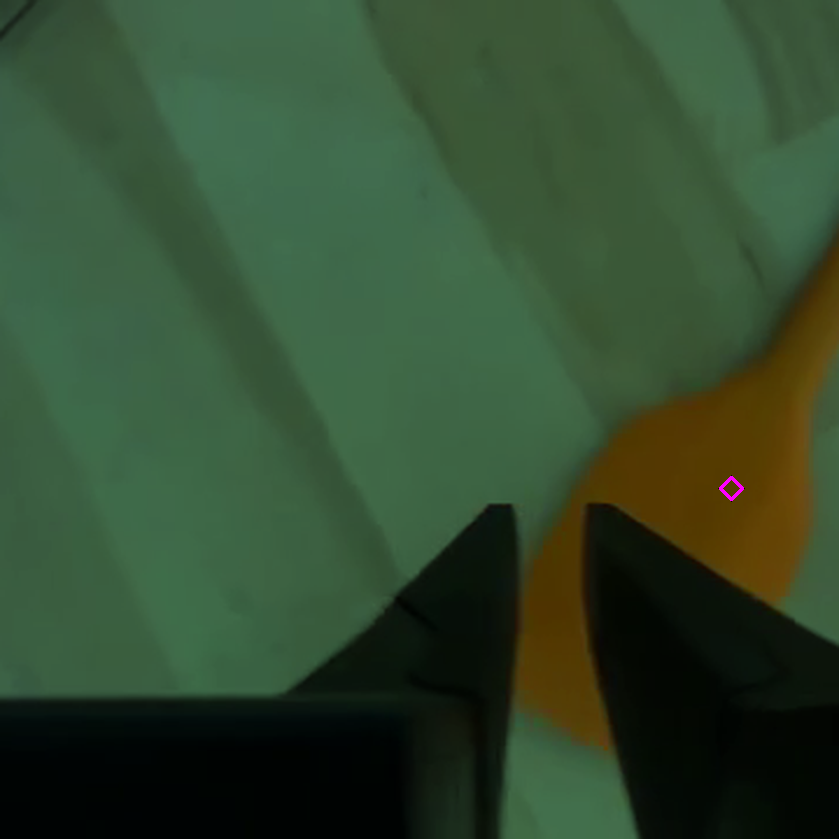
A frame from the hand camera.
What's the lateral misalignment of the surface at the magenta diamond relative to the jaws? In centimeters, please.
right by 2.9 centimetres
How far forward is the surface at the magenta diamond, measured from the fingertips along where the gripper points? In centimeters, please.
1.9 centimetres
